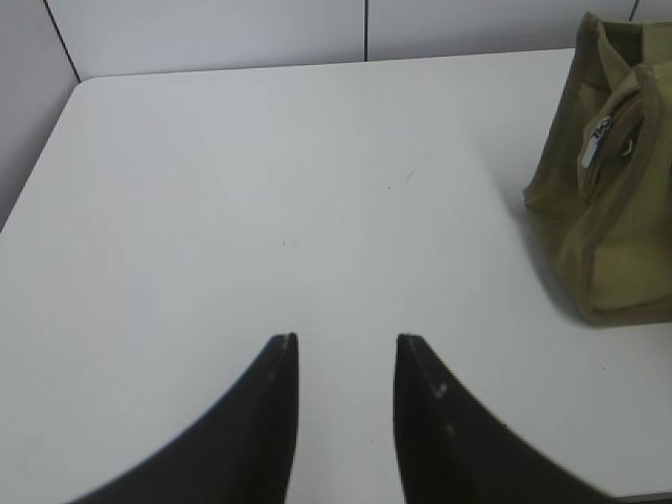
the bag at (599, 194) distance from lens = 396 millimetres
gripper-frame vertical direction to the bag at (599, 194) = down
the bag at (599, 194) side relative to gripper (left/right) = right
